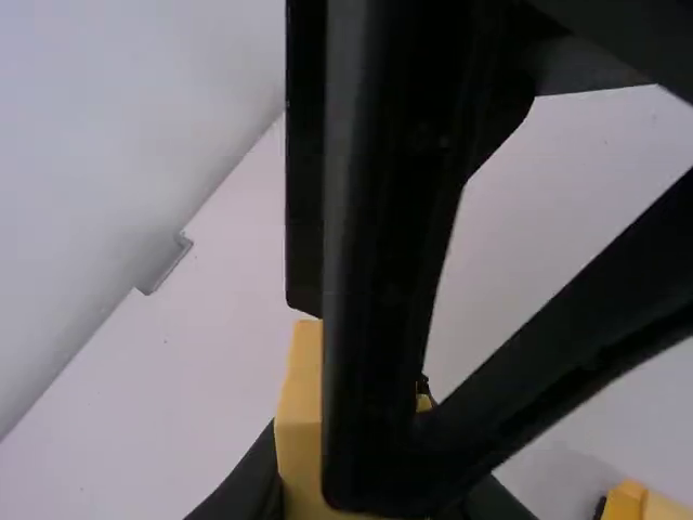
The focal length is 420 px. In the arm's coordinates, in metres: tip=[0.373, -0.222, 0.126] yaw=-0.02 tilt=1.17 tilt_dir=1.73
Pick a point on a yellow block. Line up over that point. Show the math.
Yellow block: pixel (298, 428)
Spot straight below the gripper: (357, 417)
Offset right in the image ≈ 0.005 m (measured parallel to the ground, though from here the point appears left of the landing spot)
Offset up in the image ≈ -0.013 m
Image right, in the arm's axes = (cos(yaw), sin(yaw)) = (cos(-0.02), sin(-0.02)) = (1.000, -0.020)
Image up, in the arm's axes = (-sin(yaw), cos(yaw)) = (0.020, 1.000)
Move = offset right * image right + offset up * image up = 0.005 * (1.000, -0.020) + (-0.013) * (0.020, 1.000) = (0.005, -0.013) m
Target = tip + move = (0.373, -0.222) + (0.005, -0.013) = (0.378, -0.235) m
Length of the move = sqrt(0.005^2 + (-0.013)^2) = 0.014 m
Lined up to begin with (within 0.02 m)? 0.014 < 0.02, so yes
